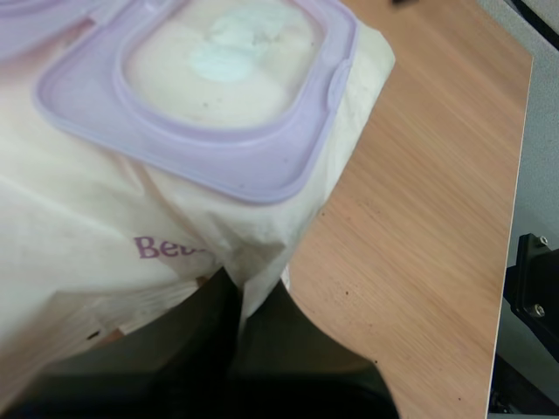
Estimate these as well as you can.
Operator: distance from camera to the pack seen at (88, 219)? Report lengths in inches. Reply in plain English.
Robot: The image puts the pack seen at (88, 219) at a depth of 5.2 in.
Operator: Is the spot at (450, 170) at a shallower depth than the spot at (323, 235)? Return a boolean.
Robot: False
Operator: what is distance of the spot at (51, 172) to the camera
Report lengths in inches. Reply in plain English.
Robot: The camera is separated from the spot at (51, 172) by 5.2 in.
Operator: Is the spot at (73, 308) nearer the camera than the spot at (387, 213) is? Return a boolean.
Robot: True
